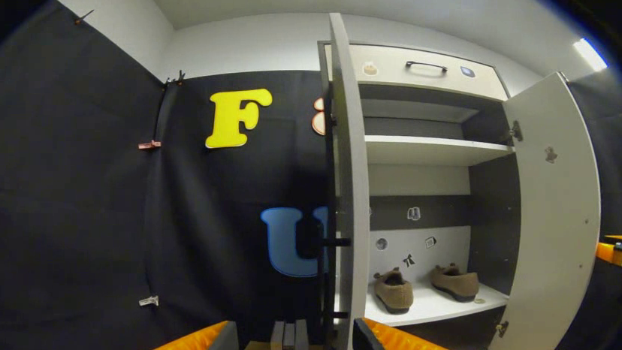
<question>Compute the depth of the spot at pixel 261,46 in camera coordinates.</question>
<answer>About 116.1 cm</answer>
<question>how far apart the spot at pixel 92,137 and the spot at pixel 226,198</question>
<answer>About 59.1 cm</answer>
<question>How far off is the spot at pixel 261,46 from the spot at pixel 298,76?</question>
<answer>About 35.6 cm</answer>
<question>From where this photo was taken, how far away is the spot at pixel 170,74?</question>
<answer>About 106.6 cm</answer>
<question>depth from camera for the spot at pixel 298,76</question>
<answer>About 109.7 cm</answer>
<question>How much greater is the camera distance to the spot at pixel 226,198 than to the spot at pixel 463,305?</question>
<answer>About 46.8 cm</answer>
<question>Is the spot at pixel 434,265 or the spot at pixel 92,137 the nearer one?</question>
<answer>The spot at pixel 92,137</answer>
